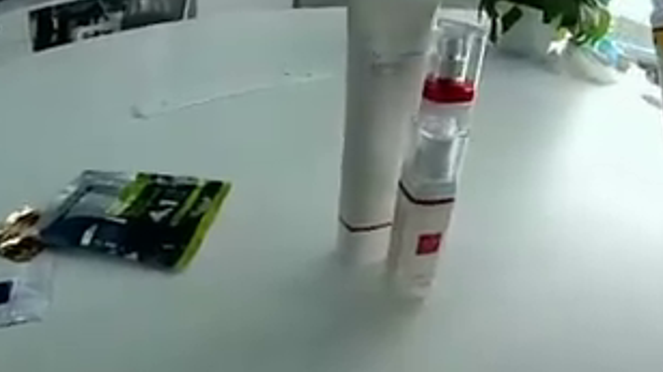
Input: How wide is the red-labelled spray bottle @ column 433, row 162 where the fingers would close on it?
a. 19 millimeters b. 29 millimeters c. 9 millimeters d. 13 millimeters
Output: b
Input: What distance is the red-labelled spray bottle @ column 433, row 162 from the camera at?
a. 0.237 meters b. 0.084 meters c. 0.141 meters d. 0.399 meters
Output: a
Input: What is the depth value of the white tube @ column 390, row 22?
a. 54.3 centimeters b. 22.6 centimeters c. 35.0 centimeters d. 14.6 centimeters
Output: b
